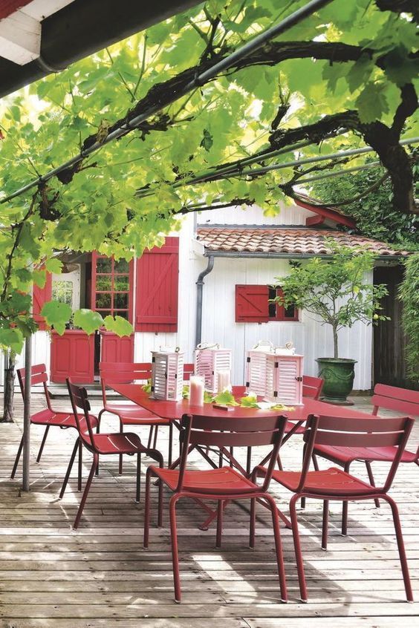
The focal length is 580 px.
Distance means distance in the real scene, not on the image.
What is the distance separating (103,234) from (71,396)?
156 cm

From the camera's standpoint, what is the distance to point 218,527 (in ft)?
11.2

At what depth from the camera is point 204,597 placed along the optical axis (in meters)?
2.79

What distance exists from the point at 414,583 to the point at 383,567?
8.7 inches

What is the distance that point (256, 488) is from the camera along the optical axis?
118 inches

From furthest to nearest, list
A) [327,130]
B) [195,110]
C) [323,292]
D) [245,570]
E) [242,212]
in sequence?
[242,212] → [323,292] → [245,570] → [195,110] → [327,130]

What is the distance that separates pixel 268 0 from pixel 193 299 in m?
8.85

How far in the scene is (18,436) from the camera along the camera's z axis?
250 inches

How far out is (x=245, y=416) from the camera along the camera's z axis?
358cm

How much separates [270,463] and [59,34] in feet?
7.34

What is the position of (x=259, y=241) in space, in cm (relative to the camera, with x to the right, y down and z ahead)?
(89, -129, 1034)

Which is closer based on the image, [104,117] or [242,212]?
[104,117]

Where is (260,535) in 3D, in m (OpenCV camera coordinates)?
(0.32, 1.40, 3.67)

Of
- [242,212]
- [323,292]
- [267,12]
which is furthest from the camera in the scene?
[242,212]

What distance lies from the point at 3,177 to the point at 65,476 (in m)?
2.42

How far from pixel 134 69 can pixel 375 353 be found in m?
10.3

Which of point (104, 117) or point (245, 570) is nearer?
point (104, 117)

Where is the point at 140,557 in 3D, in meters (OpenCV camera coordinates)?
(-0.38, 1.35, 3.23)

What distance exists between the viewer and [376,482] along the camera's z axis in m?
4.95

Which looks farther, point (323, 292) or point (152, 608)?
point (323, 292)

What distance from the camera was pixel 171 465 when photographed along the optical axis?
432cm

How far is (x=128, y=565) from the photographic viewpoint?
3.12 meters

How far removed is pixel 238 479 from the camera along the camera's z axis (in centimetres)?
317
